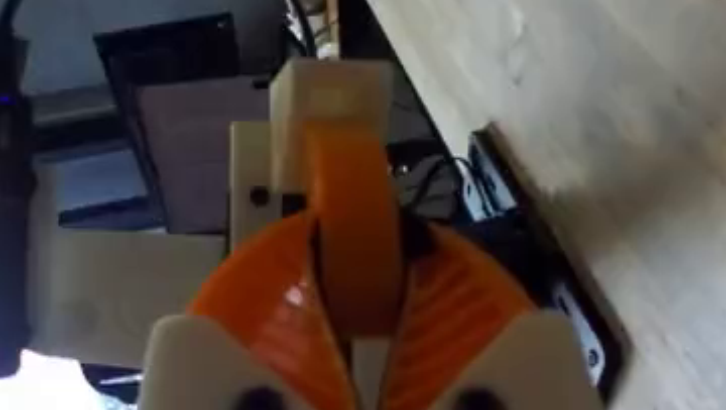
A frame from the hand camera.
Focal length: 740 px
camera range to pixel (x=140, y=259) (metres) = 0.33
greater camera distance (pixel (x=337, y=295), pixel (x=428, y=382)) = pixel (x=337, y=295)
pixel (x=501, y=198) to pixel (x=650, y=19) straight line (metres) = 0.19
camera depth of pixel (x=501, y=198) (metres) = 0.49
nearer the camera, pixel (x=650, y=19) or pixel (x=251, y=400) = pixel (x=251, y=400)
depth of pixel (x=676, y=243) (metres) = 0.32
